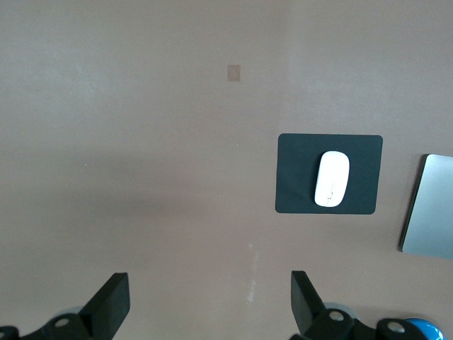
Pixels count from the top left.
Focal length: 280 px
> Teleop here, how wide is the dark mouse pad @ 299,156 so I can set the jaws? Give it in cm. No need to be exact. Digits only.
21
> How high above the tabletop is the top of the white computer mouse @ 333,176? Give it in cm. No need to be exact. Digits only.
2
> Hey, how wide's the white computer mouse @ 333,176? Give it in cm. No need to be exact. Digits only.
6
